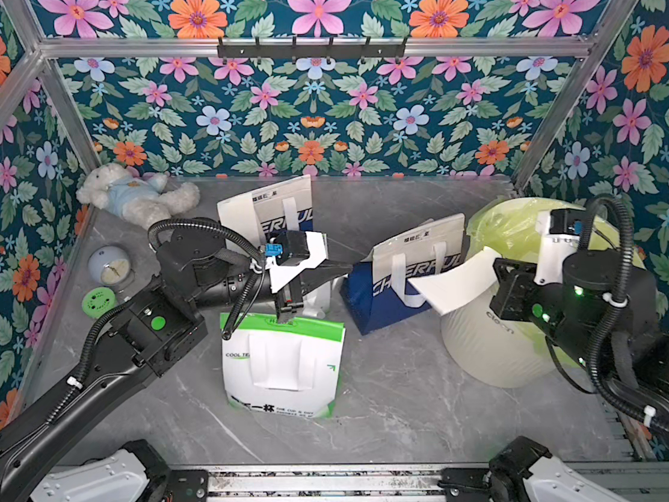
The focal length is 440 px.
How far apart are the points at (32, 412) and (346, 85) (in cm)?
89.1
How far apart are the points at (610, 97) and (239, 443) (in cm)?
103.0
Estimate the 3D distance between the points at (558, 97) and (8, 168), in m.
1.242
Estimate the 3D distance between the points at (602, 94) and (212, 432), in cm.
107.2
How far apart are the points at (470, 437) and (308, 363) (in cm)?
36.6
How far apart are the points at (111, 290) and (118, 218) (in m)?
0.205
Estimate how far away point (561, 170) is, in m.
1.102
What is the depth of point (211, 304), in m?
0.518
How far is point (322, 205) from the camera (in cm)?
119.9
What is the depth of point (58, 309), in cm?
103.5
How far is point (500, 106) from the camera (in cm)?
109.1
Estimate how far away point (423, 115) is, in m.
1.116
